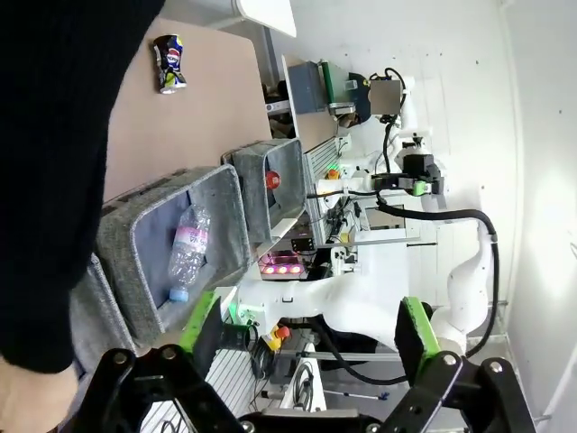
* **the point at <555, 183> depth estimate:** 2.34m
* **the point at <308, 238> range from camera:** 2.18m
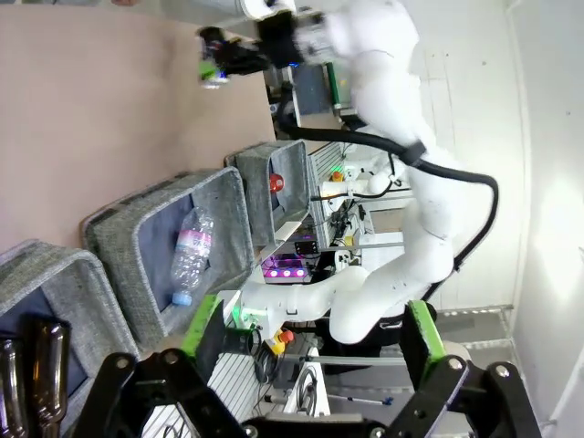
* **the point at <309, 251> depth estimate:** 2.18m
* **the point at <451, 113> range from camera:** 3.15m
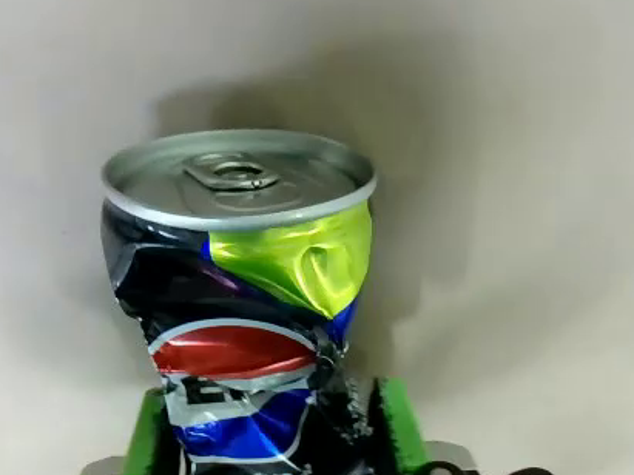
* **the point at <158, 249> depth estimate:** 0.10m
* **the point at <603, 42> range from camera:** 0.11m
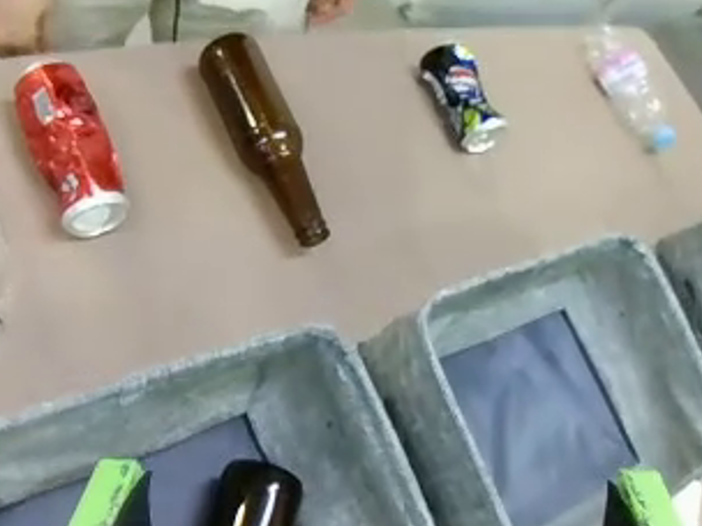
* **the point at <656, 333> depth estimate:** 0.72m
* **the point at <446, 275> range from camera:** 0.73m
